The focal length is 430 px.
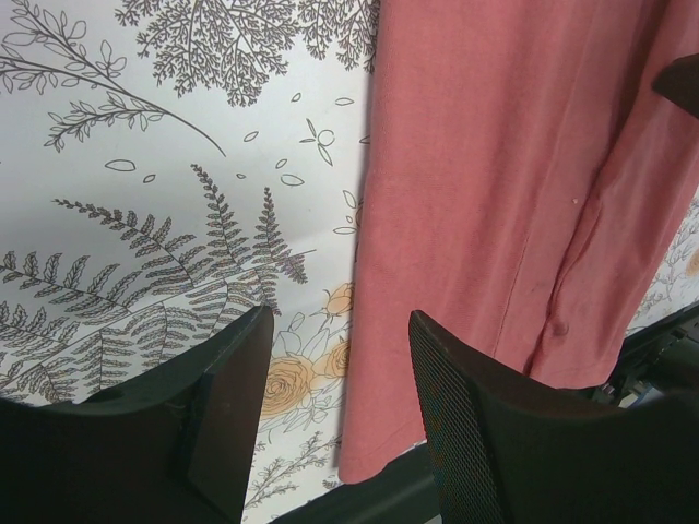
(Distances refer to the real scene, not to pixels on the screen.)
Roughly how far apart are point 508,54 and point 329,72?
0.266 feet

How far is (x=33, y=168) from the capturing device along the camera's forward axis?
0.126 metres

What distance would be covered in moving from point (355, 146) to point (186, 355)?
10.9cm

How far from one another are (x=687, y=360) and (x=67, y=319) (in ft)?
1.660

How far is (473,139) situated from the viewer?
191 millimetres

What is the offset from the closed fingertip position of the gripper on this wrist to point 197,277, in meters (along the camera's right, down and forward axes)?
(-0.055, -0.013, 0.019)

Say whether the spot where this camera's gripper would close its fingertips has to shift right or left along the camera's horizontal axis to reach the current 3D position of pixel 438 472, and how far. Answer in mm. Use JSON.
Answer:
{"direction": "right", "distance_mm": 25}

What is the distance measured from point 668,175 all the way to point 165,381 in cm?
32.3

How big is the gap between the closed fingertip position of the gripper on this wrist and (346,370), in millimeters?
95

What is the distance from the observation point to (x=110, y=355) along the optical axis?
0.167m

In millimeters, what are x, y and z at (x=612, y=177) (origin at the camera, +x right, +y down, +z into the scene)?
(158, -52, 246)

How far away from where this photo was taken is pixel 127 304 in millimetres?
160

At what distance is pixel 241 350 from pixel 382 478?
250mm

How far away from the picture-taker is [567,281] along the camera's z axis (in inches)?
11.15

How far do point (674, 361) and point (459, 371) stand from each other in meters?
0.449

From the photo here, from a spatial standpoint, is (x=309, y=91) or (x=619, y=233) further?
(x=619, y=233)

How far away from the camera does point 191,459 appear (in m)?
0.074

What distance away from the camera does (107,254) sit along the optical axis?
0.486 feet

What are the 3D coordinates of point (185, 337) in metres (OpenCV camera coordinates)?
(-0.065, 0.030, 0.178)

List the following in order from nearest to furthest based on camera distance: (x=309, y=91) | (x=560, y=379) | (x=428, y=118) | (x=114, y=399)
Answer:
(x=114, y=399), (x=309, y=91), (x=428, y=118), (x=560, y=379)

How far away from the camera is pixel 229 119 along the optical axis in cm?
14.5

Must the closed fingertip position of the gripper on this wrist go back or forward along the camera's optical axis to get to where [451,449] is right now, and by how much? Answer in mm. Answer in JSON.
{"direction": "back", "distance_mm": 61}

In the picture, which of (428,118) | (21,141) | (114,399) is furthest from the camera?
(428,118)

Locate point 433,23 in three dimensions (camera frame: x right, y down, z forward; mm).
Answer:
(34, -89, 155)

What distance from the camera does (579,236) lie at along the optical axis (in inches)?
10.53

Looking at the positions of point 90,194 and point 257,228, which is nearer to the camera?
point 90,194
